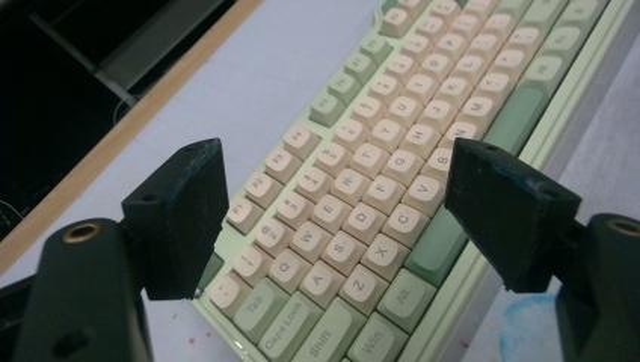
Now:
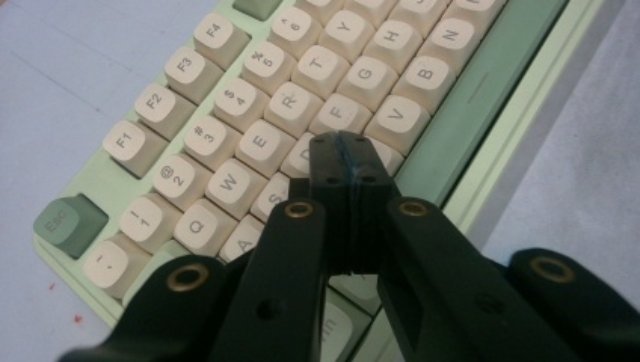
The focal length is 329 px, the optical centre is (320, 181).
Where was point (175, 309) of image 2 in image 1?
on the gripper
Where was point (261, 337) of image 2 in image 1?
on the gripper
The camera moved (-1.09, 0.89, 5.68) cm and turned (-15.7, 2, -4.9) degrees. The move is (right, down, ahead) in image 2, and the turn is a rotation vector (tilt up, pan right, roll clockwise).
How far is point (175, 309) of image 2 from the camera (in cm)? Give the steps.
In image 1: it moves with the camera, so can't triangulate
Depth ≈ 5.4 cm
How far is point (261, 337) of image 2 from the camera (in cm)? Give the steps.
In image 1: it moves with the camera, so can't triangulate
Depth ≈ 4.8 cm
